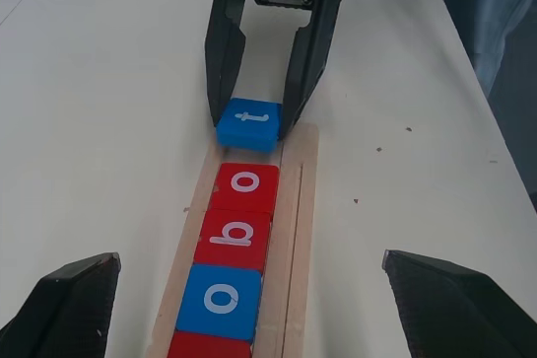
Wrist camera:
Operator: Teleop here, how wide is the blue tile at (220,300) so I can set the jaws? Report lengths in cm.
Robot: 2.8 cm or so.
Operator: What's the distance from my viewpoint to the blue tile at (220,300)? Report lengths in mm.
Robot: 144 mm or so.
